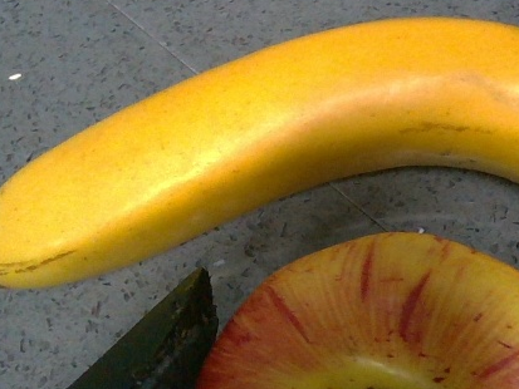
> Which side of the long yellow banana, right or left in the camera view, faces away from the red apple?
Right
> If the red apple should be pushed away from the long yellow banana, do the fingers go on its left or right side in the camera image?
Right
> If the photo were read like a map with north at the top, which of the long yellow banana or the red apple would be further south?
The red apple
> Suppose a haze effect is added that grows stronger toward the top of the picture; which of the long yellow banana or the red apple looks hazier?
The long yellow banana
